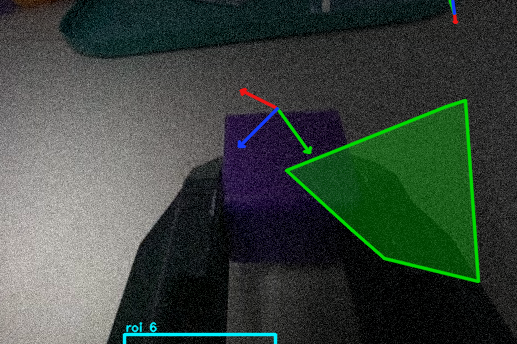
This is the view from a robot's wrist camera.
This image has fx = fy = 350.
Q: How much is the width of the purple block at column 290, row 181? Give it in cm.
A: 2.9 centimeters
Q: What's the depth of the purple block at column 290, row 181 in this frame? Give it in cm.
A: 7.4 centimeters
